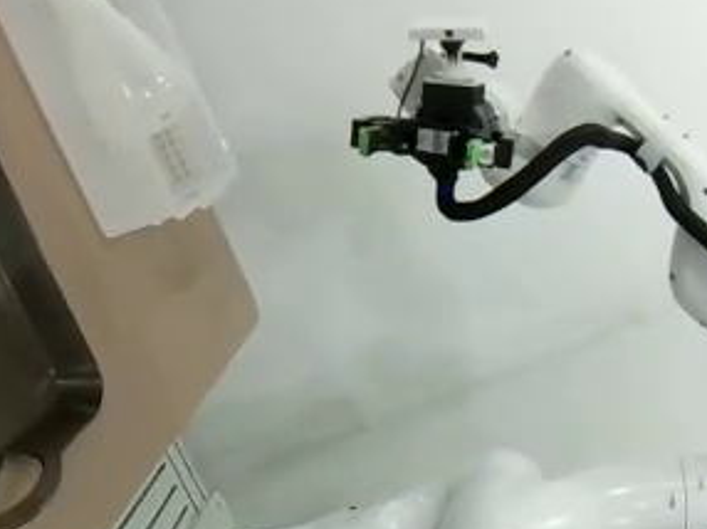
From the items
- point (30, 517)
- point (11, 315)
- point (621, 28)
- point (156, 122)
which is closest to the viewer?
point (30, 517)

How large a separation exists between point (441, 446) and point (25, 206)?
1440 mm

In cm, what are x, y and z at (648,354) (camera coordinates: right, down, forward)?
(63.2, 18.4, 184.4)

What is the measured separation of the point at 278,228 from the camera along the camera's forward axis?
71.73 inches

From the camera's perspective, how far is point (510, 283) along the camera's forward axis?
182.7 cm

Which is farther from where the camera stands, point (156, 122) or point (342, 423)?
point (342, 423)

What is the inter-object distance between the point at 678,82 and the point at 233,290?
107.9cm

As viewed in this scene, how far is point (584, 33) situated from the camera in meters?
1.64

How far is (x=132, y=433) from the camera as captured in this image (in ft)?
2.25

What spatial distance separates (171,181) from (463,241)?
3.580ft

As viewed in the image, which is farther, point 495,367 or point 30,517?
point 495,367

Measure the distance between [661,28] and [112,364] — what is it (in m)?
1.33

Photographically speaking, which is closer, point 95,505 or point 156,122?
point 95,505

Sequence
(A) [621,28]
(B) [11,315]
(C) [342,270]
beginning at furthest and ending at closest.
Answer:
(C) [342,270] > (A) [621,28] > (B) [11,315]

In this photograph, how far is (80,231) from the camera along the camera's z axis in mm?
724

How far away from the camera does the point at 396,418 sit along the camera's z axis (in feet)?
6.41

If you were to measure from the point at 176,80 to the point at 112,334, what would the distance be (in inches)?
11.99

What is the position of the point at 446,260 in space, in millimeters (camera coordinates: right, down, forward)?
(189, -8, 1821)

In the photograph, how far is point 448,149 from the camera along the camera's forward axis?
866mm

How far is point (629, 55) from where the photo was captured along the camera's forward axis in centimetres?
164.7

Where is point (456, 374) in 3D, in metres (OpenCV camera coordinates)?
(0.222, 0.232, 1.907)

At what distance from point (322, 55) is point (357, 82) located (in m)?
0.08

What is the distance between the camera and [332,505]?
2016 mm
